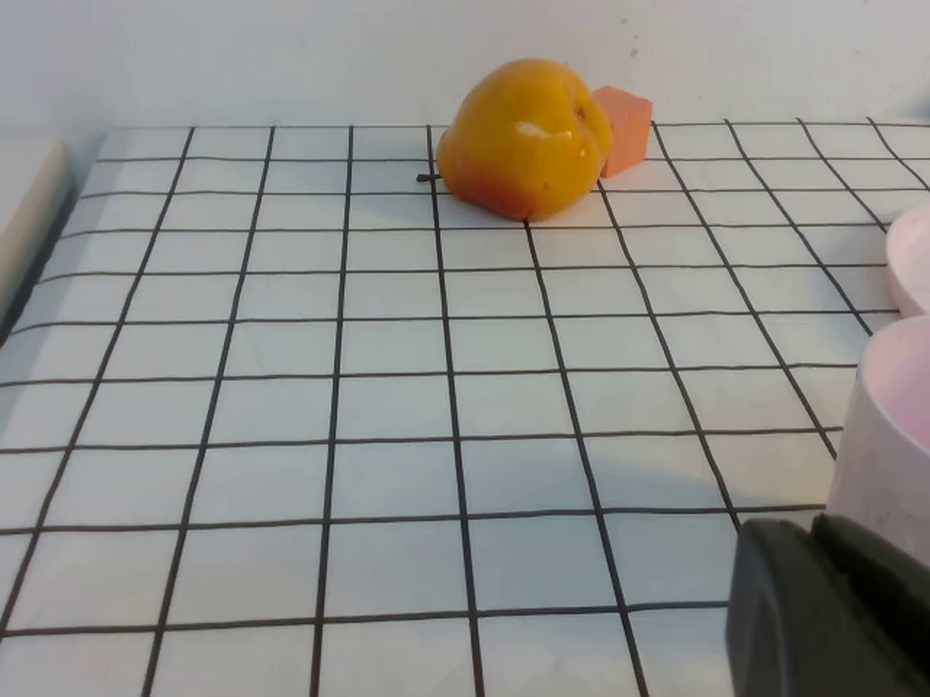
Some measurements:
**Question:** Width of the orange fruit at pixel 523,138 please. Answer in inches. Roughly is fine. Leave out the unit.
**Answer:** 3

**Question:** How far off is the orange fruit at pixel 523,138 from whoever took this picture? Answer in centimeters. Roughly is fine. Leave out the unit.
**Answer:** 44

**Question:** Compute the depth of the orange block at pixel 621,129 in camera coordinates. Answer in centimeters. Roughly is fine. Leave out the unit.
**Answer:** 51

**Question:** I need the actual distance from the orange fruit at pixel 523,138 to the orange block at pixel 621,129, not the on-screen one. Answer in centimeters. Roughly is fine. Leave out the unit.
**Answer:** 9

